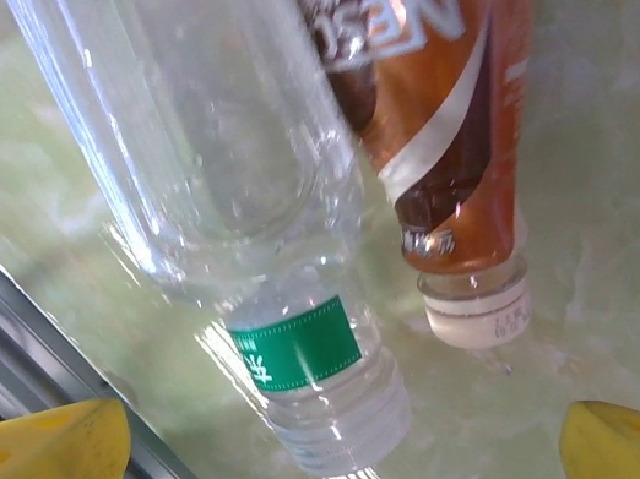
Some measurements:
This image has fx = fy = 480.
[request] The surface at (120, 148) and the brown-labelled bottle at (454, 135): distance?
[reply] 2.9 inches
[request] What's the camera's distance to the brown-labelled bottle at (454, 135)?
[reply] 4.5 inches
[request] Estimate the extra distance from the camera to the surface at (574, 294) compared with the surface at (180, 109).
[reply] 2.7 inches
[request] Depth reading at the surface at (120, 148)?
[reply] 4.0 inches
